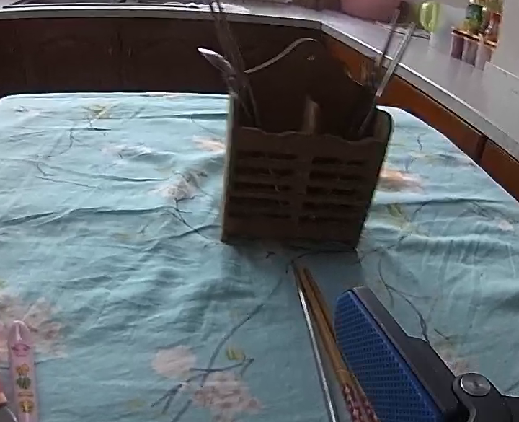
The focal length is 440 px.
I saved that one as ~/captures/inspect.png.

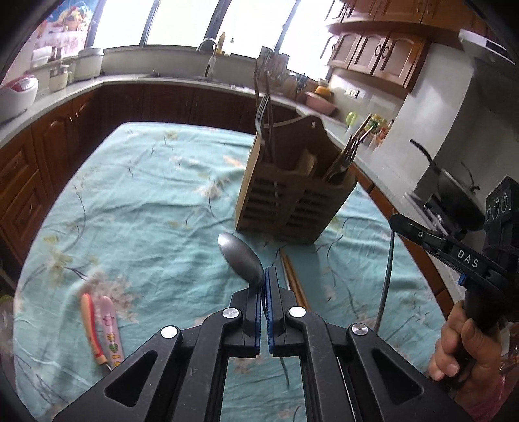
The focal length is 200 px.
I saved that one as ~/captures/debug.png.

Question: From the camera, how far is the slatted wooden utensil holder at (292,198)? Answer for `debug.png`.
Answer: around 11.0 inches

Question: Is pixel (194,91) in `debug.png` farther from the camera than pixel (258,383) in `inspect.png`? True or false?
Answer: true

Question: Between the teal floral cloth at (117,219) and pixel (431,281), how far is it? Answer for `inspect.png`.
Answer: around 12.8 inches

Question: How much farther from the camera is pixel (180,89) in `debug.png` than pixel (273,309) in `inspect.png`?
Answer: 24.0 inches

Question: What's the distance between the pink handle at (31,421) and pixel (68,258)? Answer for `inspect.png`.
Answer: around 7.2 inches

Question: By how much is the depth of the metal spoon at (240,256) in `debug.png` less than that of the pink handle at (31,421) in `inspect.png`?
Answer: 5.5 inches

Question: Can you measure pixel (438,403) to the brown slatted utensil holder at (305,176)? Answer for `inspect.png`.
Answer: around 12.9 inches

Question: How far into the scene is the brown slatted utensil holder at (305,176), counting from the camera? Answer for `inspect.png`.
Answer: around 15.8 inches

